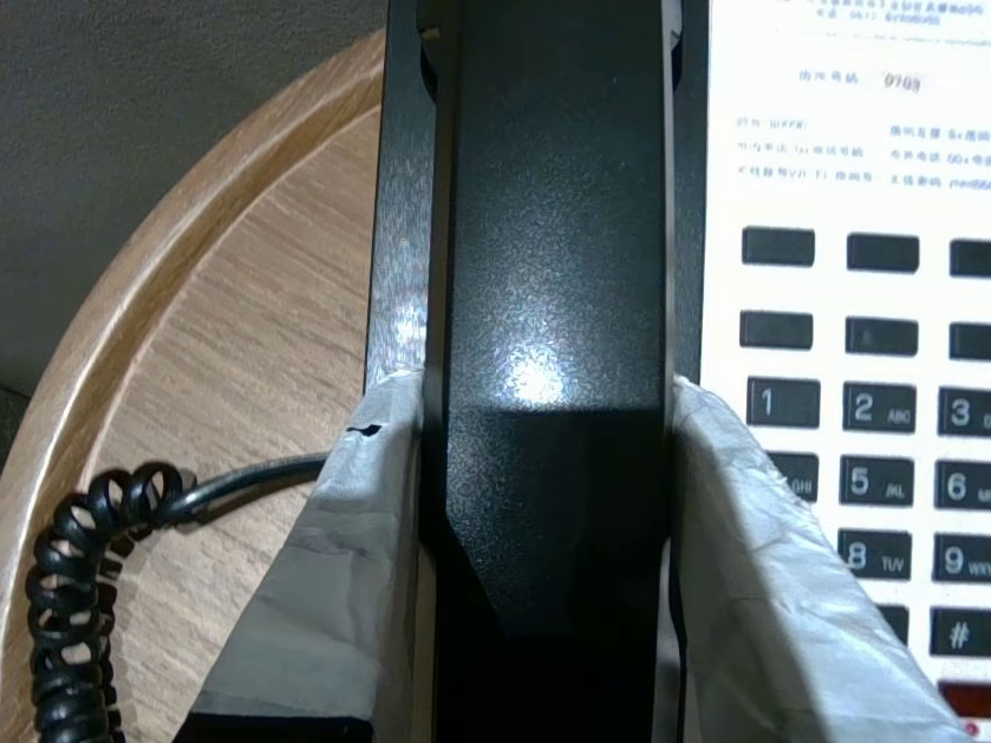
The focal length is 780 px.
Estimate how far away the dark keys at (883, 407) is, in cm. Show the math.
True size ≈ 1.5 cm
Edge pixels: (843, 406), (915, 409)
Size in the image = √((915 - 843)² + (409 - 406)²) = 72 px
Distance from the camera = focal length · true size / size in the image = 780 · 1.5 / 72 = 16.2 cm
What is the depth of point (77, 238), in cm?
42.0
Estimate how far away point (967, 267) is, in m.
0.164
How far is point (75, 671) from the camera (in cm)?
18.6
